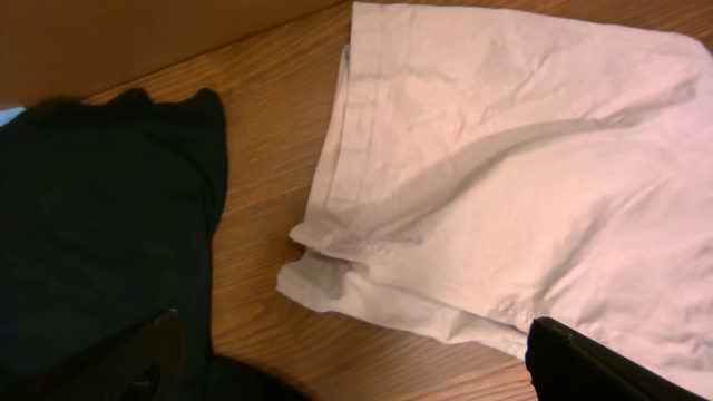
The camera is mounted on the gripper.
Measured against the claw, the pale beige garment at 510,206 lies right.
Aligning the TCP with the black garment at 115,166 requires a shift to the left.
The depth of the pale beige garment at 510,206 is 333 mm.
